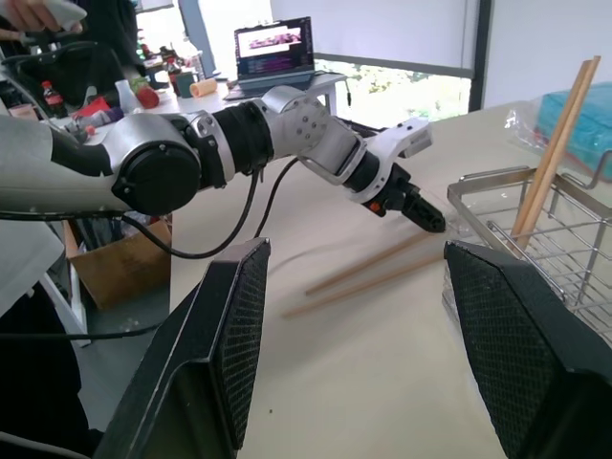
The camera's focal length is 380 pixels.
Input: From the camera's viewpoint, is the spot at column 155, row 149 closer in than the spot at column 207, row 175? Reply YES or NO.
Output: YES
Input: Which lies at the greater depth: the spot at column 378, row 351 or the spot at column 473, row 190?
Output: the spot at column 378, row 351
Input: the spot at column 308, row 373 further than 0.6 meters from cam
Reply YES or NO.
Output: NO
